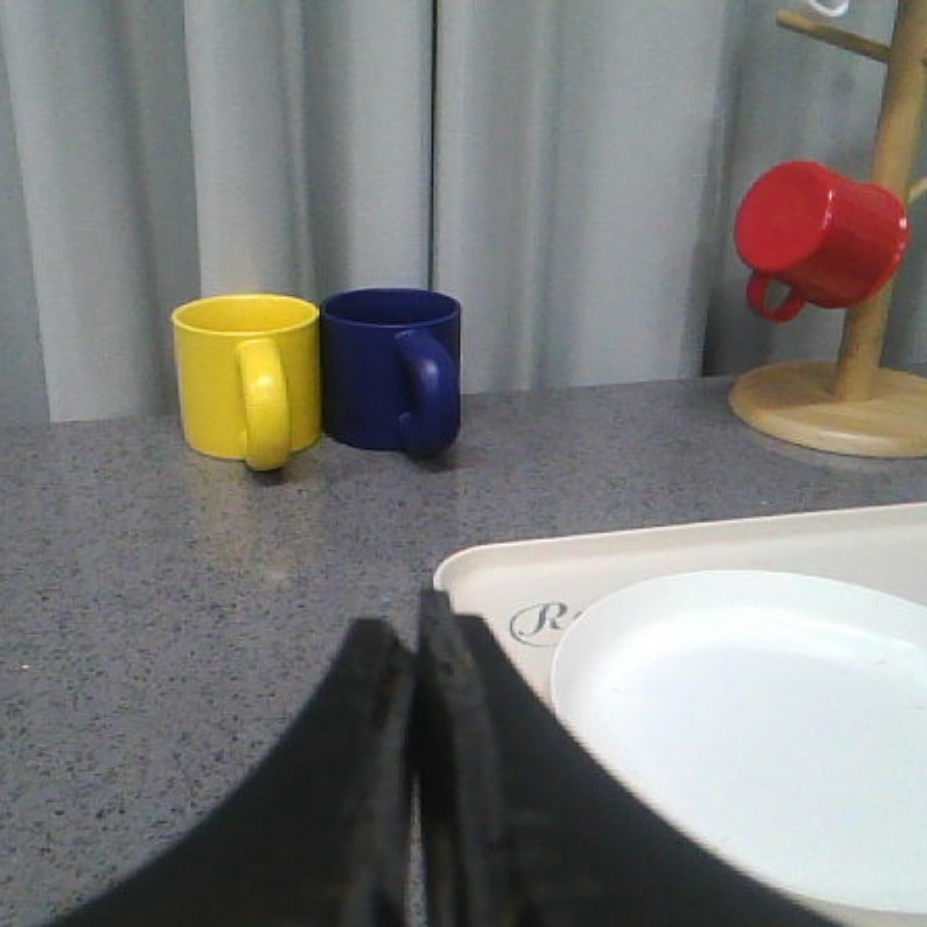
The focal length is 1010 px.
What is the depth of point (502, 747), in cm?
8.6
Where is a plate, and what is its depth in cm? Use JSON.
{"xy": [863, 751], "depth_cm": 36.9}
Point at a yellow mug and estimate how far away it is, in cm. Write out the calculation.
Pixel: (247, 347)
Endpoints: (178, 386), (317, 378)
Span in pixels = √((317 − 178)² + (386 − 378)²) = 139 px
Physical span ≈ 8.4 cm
Depth = focal length × physical span / span in pixels = 1010 × 8.4 / 139 = 61.0 cm
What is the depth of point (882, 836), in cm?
33.1
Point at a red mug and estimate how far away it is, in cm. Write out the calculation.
Pixel: (822, 233)
Endpoints: (807, 162), (837, 308)
Span in pixels = √((837 − 807)² + (308 − 162)²) = 149 px
Physical span ≈ 8.8 cm
Depth = focal length × physical span / span in pixels = 1010 × 8.8 / 149 = 59.7 cm
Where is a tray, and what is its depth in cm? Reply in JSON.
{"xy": [527, 590], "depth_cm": 47.4}
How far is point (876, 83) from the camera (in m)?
0.682
